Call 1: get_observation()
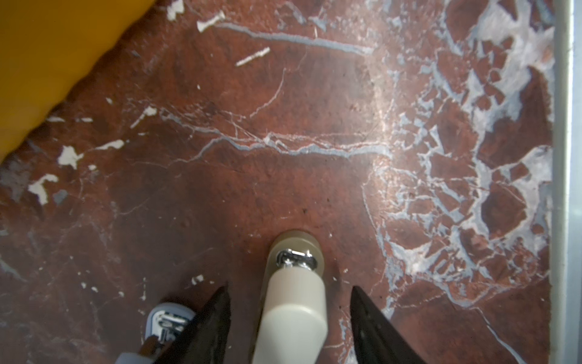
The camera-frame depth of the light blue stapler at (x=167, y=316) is 4.2 inches.
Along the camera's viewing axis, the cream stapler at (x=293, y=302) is 2.6 inches out.
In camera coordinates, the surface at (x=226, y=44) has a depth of 3.4 inches.
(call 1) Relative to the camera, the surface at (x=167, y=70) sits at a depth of 3.5 inches.
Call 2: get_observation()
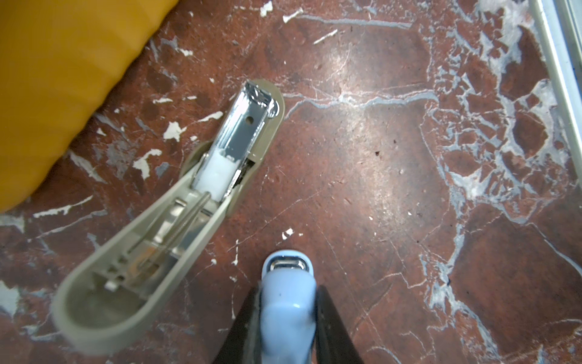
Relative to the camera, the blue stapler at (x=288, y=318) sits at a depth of 3.0 inches.
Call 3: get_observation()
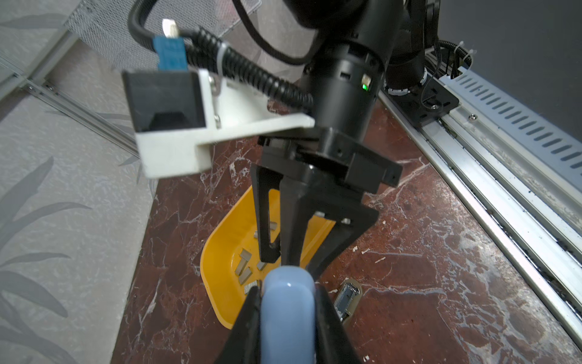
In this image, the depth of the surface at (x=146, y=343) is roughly 16.0 inches.
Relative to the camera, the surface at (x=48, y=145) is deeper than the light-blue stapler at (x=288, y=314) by 17.5 inches.
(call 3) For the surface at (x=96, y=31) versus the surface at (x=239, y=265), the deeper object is the surface at (x=96, y=31).
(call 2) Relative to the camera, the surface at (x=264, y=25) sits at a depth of 4.5 inches.
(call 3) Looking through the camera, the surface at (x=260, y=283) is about 13.5 inches away.
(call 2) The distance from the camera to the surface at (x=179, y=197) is 3.3 inches.
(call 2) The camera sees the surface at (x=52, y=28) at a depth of 2.6 inches.
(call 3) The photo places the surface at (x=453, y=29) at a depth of 15.7 inches.
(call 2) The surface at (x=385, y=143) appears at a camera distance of 4.7 inches.
